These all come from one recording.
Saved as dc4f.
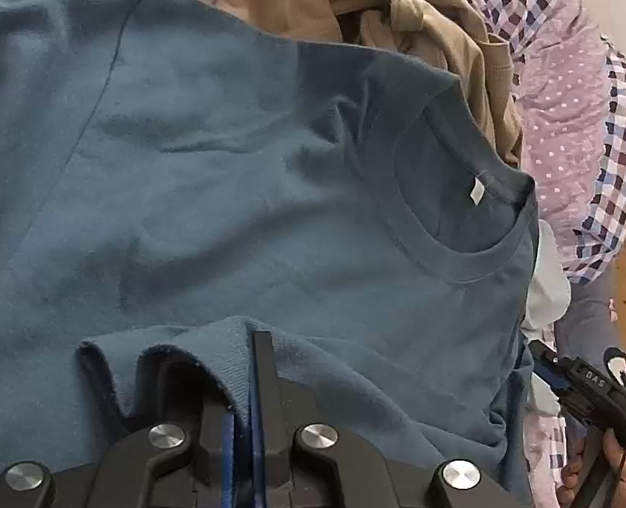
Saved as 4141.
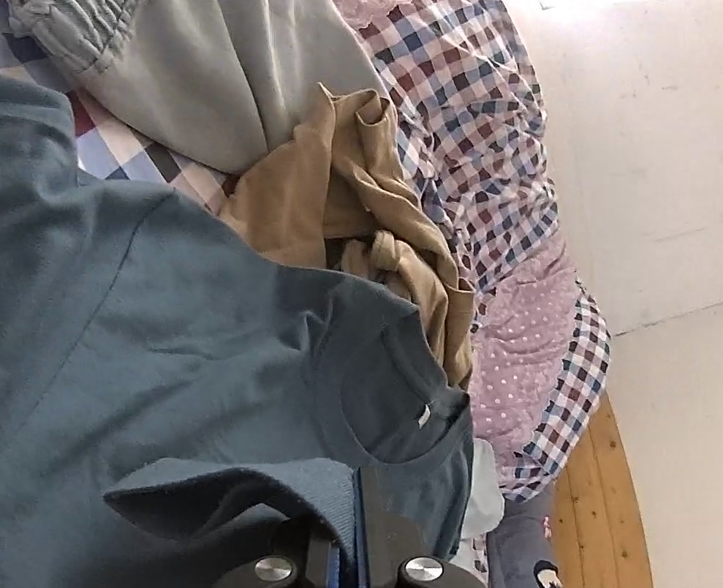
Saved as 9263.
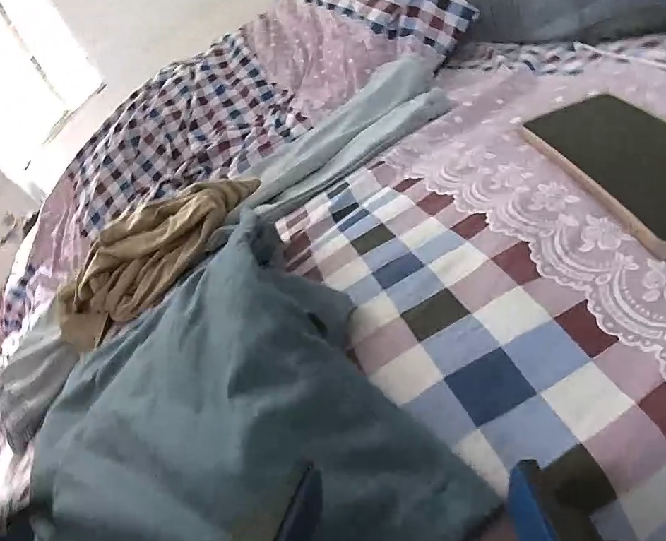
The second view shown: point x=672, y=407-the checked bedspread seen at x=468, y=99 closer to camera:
checked bedspread seen at x=468, y=99
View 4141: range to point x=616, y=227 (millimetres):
1268
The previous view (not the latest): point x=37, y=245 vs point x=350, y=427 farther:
point x=350, y=427
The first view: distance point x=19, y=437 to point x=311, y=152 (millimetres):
175
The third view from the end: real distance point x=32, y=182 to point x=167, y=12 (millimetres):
107
